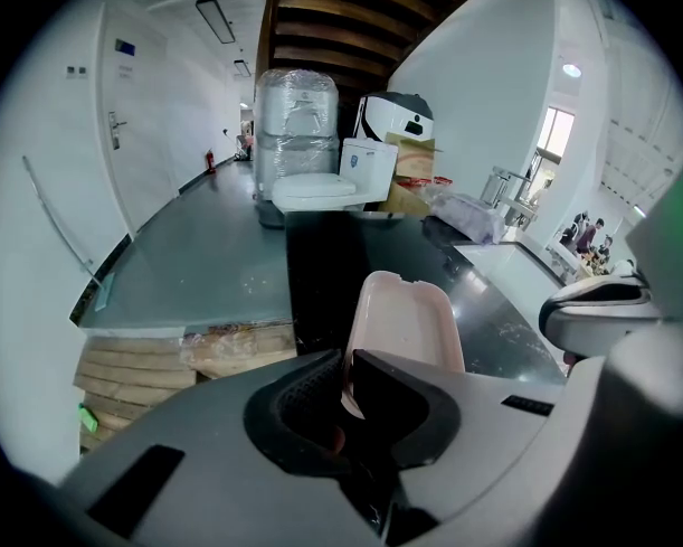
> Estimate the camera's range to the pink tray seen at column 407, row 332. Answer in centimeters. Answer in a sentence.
The camera sees the pink tray seen at column 407, row 332 at a depth of 13.2 centimeters.
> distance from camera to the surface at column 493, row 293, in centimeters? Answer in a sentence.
Along the camera's viewing axis, the surface at column 493, row 293 is 19.0 centimeters out.
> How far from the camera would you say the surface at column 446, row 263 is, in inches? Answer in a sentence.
The camera is separated from the surface at column 446, row 263 by 8.9 inches.
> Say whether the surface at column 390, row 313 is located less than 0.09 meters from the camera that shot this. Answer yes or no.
No.
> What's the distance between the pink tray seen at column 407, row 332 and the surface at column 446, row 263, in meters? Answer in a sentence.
Measured point to point, the pink tray seen at column 407, row 332 and the surface at column 446, row 263 are 0.153 meters apart.
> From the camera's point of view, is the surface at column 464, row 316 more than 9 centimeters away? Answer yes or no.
Yes.
